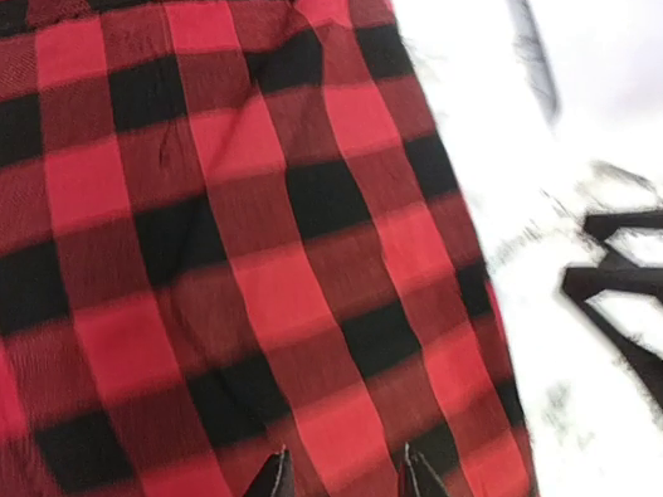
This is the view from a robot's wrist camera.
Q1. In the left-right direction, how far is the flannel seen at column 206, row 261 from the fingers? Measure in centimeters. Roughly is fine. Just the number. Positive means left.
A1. 6

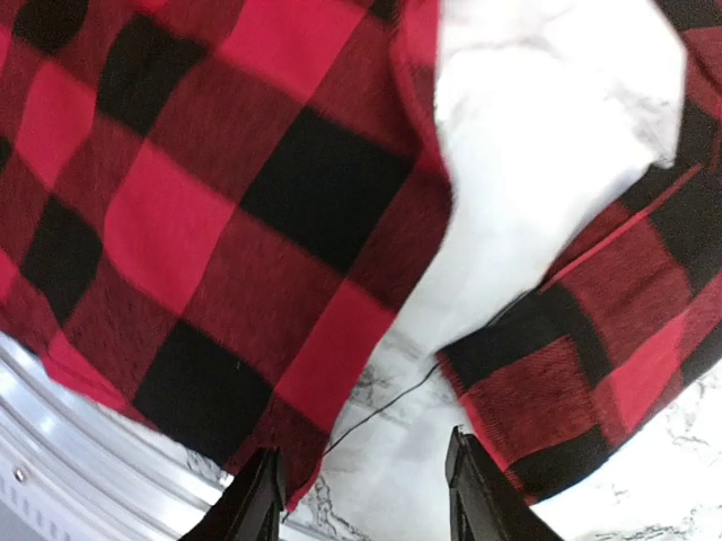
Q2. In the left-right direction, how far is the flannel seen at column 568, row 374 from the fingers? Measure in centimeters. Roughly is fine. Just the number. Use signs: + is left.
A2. -7

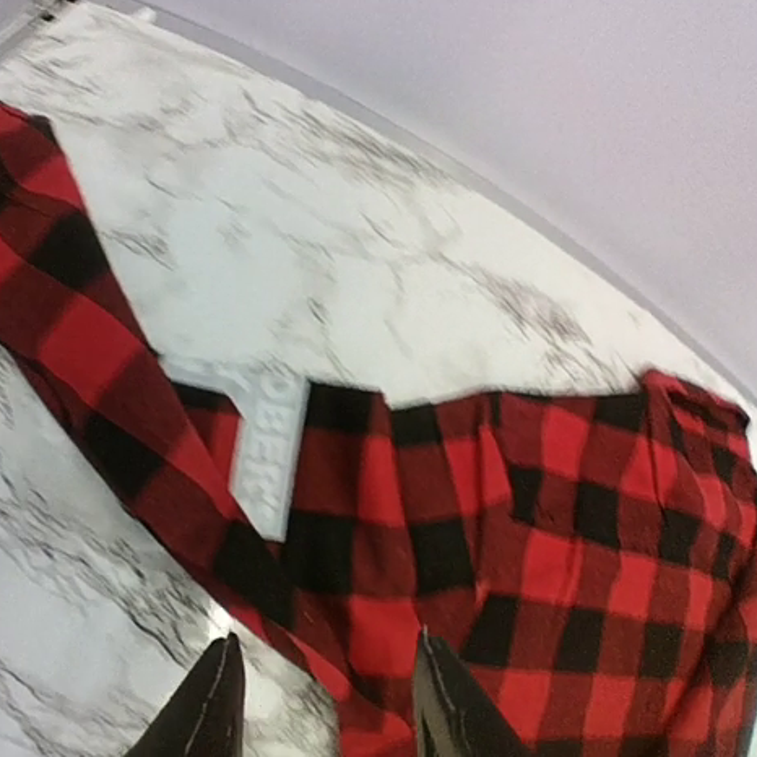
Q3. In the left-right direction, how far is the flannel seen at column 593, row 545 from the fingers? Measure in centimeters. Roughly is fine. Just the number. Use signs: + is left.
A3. -16

